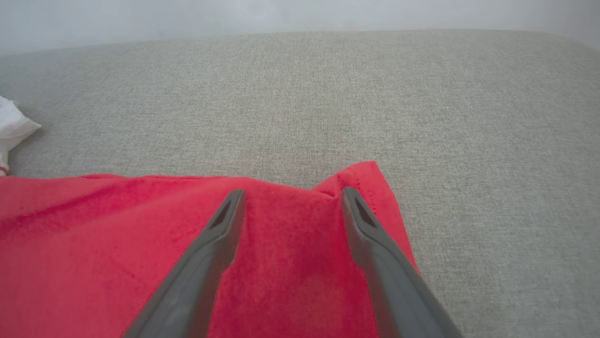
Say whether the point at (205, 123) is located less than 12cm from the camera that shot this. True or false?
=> false
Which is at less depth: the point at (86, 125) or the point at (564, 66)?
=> The point at (86, 125), by the look of it.
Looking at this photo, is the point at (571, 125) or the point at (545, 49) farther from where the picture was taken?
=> The point at (545, 49) is the farther one.
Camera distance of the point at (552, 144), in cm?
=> Around 16.2cm.
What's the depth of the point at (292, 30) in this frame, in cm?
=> It's about 41.0cm away.
